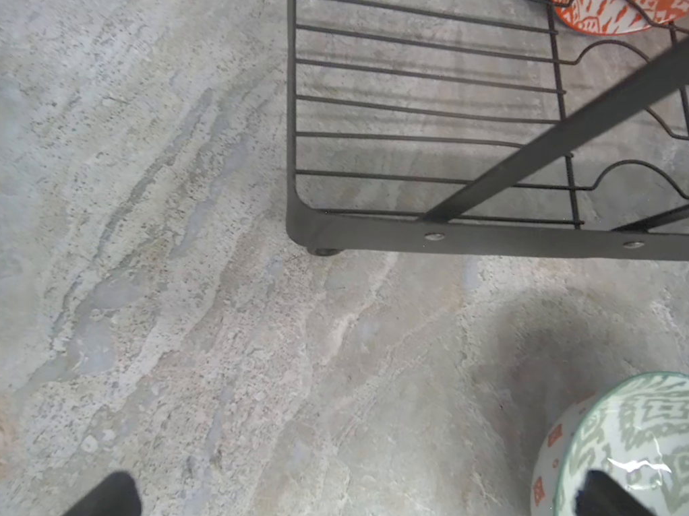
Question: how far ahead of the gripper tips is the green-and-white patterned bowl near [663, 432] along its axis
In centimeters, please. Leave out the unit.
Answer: 9.7

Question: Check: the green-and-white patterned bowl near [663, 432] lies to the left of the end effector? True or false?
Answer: false

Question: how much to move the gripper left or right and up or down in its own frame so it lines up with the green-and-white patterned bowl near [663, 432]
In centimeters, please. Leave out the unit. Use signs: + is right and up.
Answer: 15.2, -9.7

